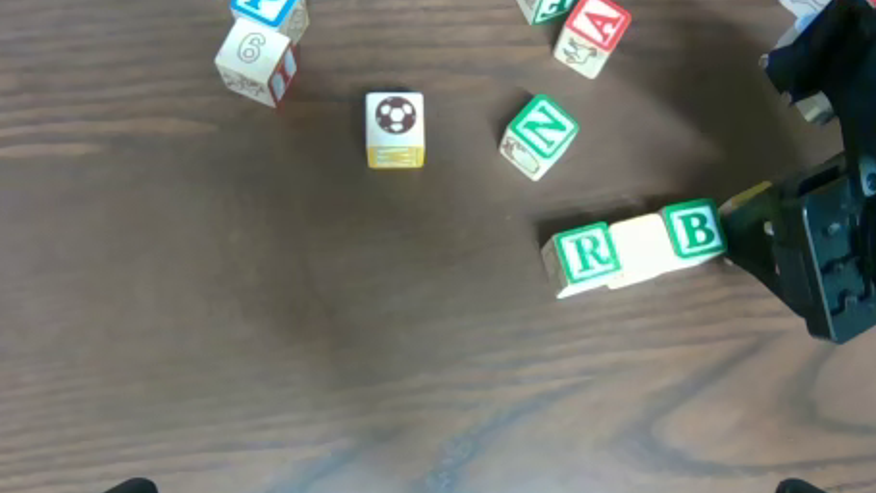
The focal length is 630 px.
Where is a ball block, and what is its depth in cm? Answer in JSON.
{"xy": [255, 60], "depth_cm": 32.3}
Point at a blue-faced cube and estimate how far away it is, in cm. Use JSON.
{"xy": [268, 2], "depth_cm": 32.9}
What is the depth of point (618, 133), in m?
0.37
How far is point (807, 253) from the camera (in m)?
0.25
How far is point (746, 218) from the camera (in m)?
0.31
